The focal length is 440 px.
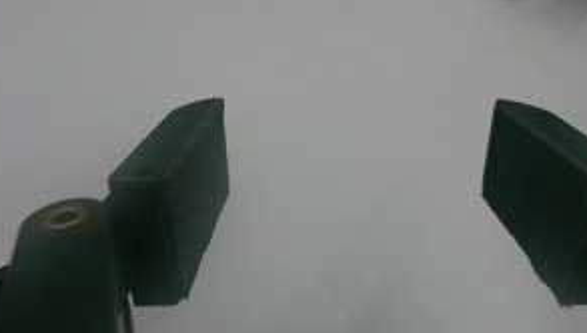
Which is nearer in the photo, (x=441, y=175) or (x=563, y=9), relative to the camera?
(x=441, y=175)

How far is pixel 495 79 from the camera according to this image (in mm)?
275

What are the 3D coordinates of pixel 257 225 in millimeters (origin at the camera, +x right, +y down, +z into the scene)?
(-15, 25, 190)

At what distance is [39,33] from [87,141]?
0.110 metres

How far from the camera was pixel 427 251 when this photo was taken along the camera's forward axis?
0.185m

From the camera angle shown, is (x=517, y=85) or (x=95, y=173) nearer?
(x=95, y=173)

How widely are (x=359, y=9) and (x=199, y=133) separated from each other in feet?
0.899

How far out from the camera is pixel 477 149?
229mm

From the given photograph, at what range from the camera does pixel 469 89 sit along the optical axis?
266 mm

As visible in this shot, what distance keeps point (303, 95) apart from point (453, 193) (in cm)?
10.1

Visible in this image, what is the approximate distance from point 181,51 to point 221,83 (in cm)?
4.2

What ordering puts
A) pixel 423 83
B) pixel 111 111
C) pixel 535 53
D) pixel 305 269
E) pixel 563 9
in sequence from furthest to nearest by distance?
pixel 563 9 → pixel 535 53 → pixel 423 83 → pixel 111 111 → pixel 305 269

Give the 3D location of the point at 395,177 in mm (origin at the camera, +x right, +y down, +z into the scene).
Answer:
(51, 5, 212)

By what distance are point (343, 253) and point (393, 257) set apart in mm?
21

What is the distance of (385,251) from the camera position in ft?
0.602

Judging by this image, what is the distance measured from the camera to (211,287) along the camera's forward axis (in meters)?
0.170

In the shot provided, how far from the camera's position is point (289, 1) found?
1.082ft

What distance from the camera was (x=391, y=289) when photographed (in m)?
0.172

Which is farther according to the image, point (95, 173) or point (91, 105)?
point (91, 105)

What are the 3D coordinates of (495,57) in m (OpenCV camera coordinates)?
(0.144, -0.078, 0.294)

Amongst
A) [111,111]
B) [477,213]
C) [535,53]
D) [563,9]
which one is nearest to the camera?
[477,213]

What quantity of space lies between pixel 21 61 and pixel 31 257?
23.6 centimetres

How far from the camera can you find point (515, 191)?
0.088 meters
